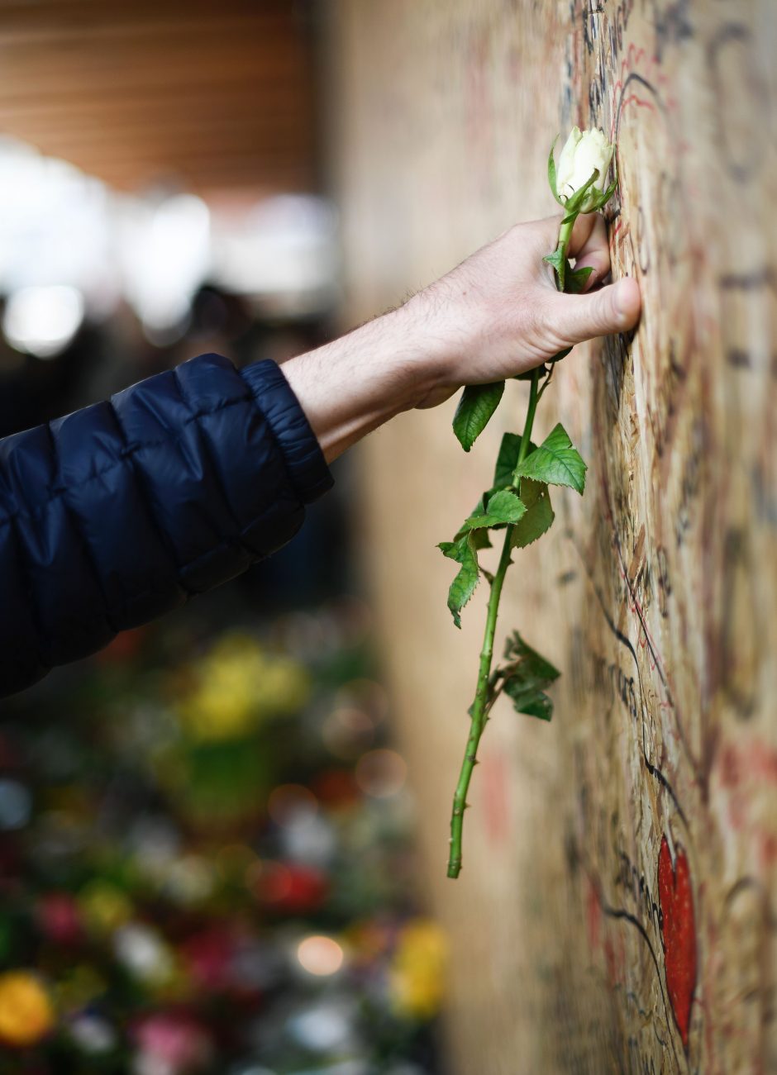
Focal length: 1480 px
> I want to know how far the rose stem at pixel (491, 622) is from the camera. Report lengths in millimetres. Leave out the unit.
895
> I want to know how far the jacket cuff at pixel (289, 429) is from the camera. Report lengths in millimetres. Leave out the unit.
973
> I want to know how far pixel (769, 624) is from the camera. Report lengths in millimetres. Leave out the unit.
657
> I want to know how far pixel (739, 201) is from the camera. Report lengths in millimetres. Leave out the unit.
659
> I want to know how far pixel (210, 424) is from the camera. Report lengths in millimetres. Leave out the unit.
976
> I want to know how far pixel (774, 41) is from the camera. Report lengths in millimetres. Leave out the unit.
632
